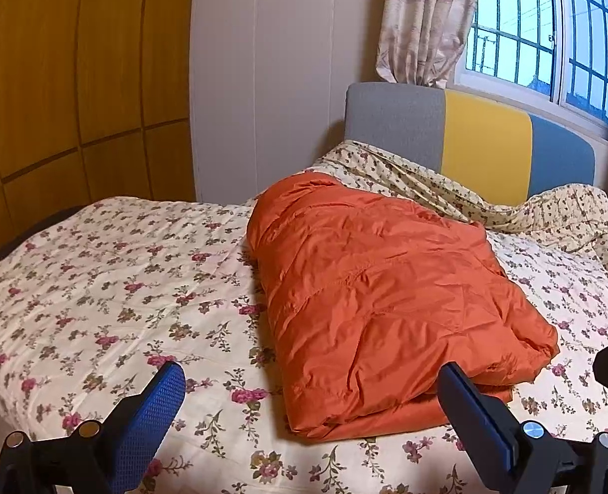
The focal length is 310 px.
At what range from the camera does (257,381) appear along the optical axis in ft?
0.853

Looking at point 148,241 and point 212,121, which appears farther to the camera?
point 212,121

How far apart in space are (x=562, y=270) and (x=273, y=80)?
57.20 inches

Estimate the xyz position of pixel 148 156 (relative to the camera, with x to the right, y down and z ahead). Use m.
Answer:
(-0.763, -0.461, 1.342)

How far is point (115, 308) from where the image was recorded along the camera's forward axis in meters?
0.342

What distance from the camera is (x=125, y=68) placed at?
3.356 feet

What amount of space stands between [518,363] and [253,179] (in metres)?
1.626

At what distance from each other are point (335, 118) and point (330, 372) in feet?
4.608

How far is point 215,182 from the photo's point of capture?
1.771 meters

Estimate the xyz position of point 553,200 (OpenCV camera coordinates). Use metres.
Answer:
(0.976, -0.214, 0.906)

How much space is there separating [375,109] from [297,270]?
100.3 cm

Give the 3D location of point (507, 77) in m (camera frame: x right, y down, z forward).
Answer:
(1.067, -0.948, 1.191)

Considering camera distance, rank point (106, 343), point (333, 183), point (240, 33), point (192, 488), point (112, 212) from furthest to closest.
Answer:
point (240, 33), point (112, 212), point (333, 183), point (106, 343), point (192, 488)

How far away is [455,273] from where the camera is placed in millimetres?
255

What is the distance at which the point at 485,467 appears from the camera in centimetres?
5.7

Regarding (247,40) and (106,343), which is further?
(247,40)

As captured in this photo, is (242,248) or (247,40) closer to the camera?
(242,248)

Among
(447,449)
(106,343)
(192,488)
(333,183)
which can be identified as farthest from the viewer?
(333,183)

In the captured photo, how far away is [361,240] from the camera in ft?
0.939

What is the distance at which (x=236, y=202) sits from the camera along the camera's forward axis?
1786 millimetres

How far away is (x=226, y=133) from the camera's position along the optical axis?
1603 mm

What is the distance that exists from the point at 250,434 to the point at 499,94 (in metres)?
1.612
